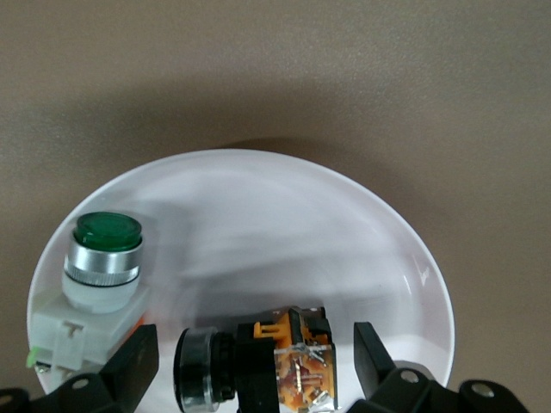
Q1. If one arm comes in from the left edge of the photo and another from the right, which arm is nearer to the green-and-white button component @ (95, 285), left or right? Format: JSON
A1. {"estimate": "left"}

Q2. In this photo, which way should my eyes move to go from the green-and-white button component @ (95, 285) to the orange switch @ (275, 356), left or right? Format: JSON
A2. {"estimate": "right"}

